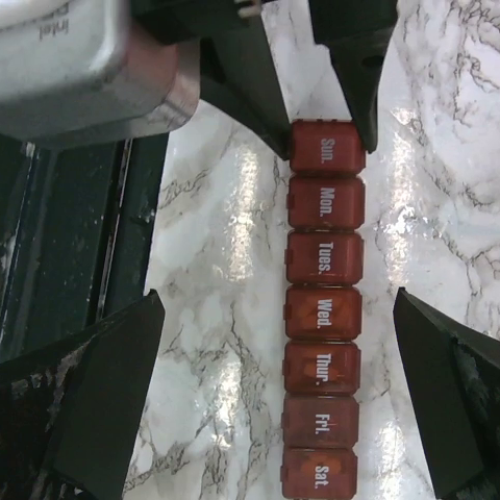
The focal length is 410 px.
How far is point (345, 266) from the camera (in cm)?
21.5
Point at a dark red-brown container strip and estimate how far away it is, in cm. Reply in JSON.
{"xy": [313, 473], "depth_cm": 20.6}
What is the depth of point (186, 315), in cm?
26.1
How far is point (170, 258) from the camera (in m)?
0.268
